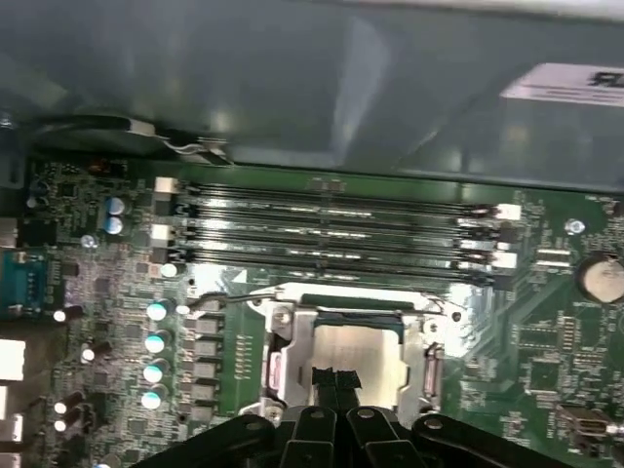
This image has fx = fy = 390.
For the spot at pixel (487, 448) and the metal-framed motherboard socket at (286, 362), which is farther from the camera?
The metal-framed motherboard socket at (286, 362) is further.

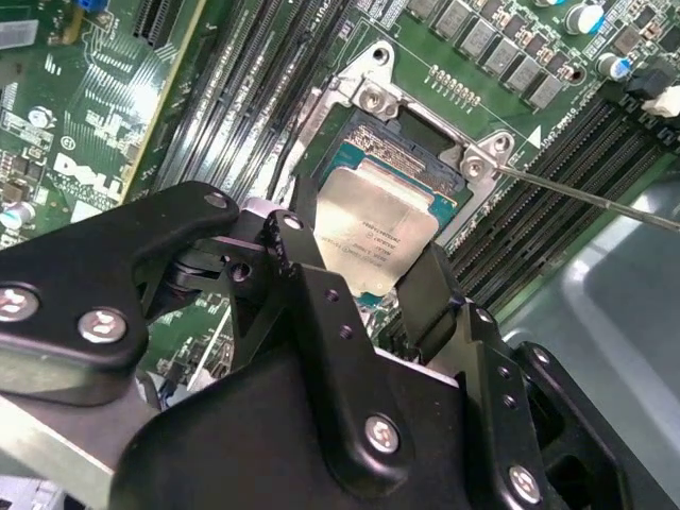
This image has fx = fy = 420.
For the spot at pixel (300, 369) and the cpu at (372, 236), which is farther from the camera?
The cpu at (372, 236) is further.

